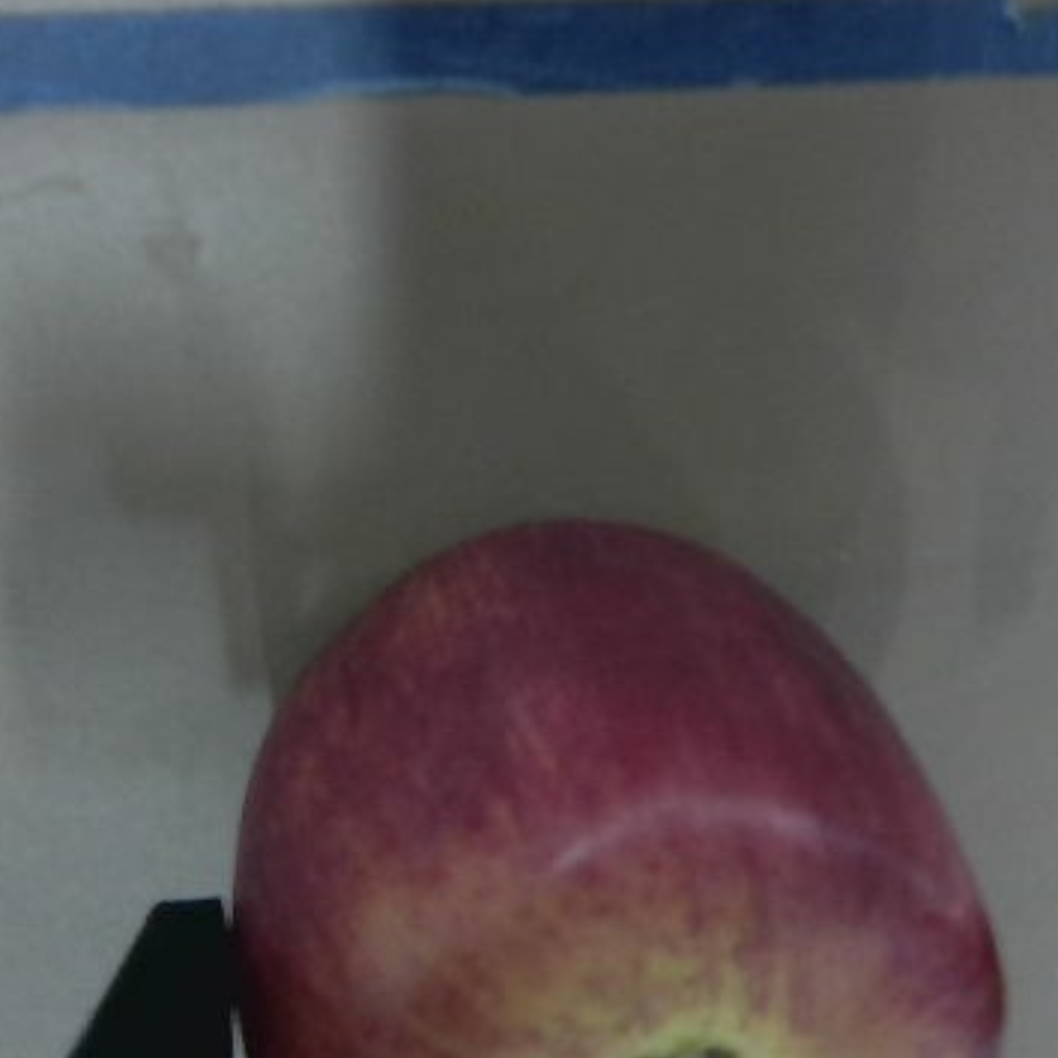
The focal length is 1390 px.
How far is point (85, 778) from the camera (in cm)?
16.8
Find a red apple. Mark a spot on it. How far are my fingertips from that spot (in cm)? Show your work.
Where the fingertips would meet: at (644, 924), depth: about 16.0 cm
Red apple: at (599, 862), depth: about 12.0 cm
Ahead = object depth - fingertip depth = 12.0 - 16.0 = -4.0 cm
Right of the fingertips: about -0.7 cm
Down from the fingertips: about -2.0 cm
Distance = sqrt(ahead^2 + right^2 + down^2) = sqrt((-4.0)^2 + (-0.7)^2 + (-2.0)^2) = 4.5 cm
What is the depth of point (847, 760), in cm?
13.2
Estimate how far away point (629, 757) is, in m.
0.125
